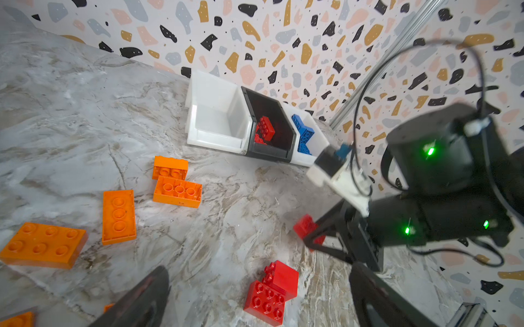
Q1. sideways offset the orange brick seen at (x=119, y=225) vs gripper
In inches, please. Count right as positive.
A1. -7

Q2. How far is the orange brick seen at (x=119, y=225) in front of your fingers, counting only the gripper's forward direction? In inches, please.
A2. 4

